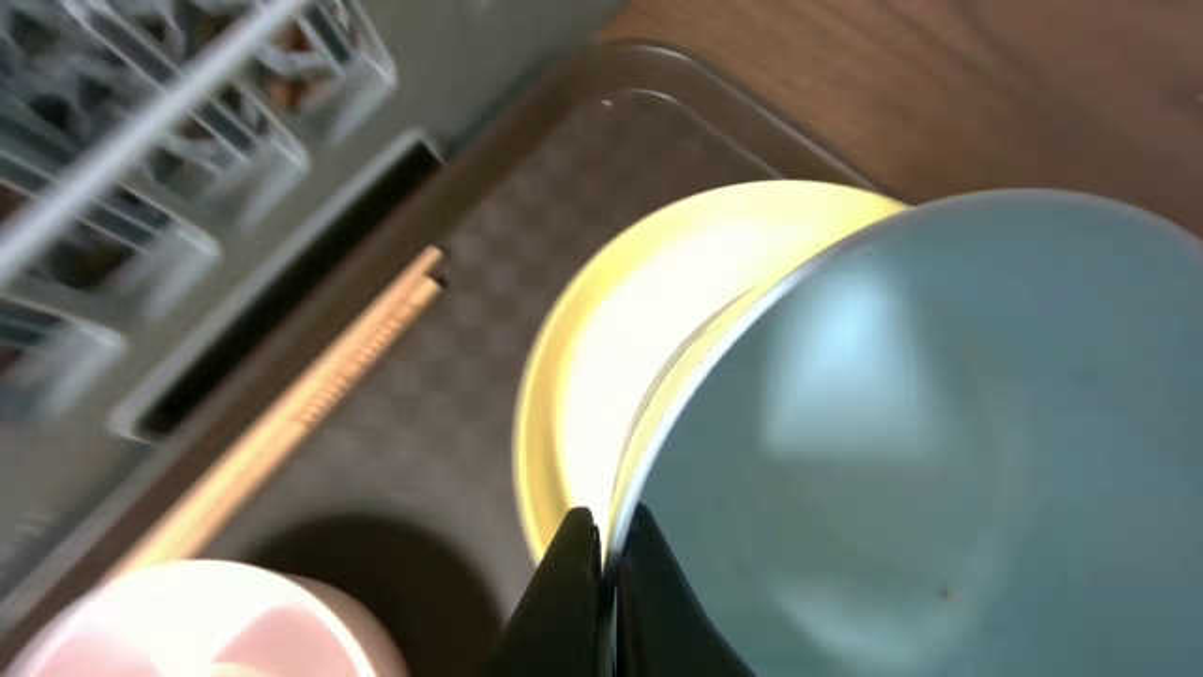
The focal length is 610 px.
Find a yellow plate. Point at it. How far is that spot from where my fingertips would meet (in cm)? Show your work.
Where the fingertips would meet: pixel (594, 560), depth ≈ 9.5 cm
Yellow plate: pixel (666, 288), depth ≈ 22.3 cm
Ahead = object depth - fingertip depth = 22.3 - 9.5 = 12.8 cm
Right of the fingertips ≈ 2.6 cm
Down from the fingertips ≈ -5.2 cm
Straight-line distance = √(ahead² + right² + down²) = √(12.8² + 2.6² + (-5.2)²) = 14.1 cm
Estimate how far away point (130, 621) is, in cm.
18.4
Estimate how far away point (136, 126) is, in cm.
15.4
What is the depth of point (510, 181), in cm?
25.3
